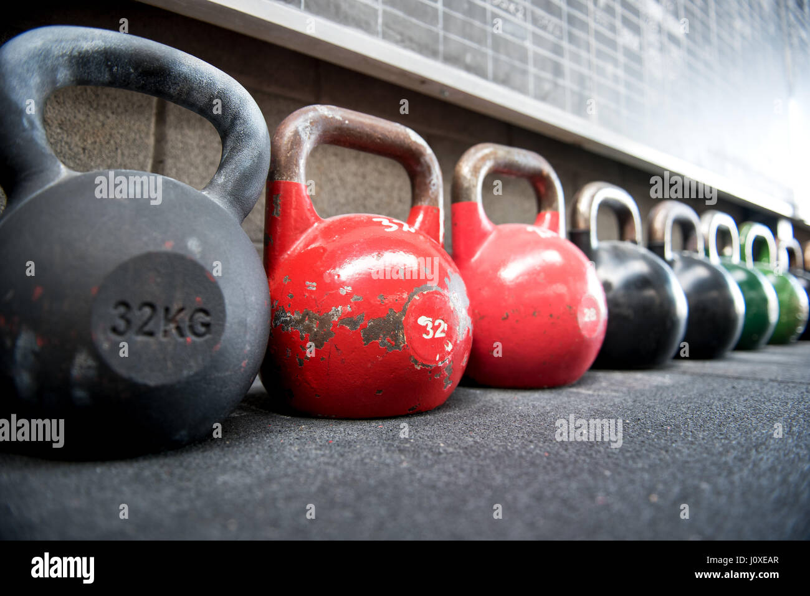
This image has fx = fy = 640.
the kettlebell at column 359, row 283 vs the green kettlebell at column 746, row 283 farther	the green kettlebell
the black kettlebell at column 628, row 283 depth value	89.9 cm
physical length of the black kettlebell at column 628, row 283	27.5 cm
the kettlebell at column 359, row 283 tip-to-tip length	28.7 cm
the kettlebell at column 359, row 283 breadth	17.2 cm
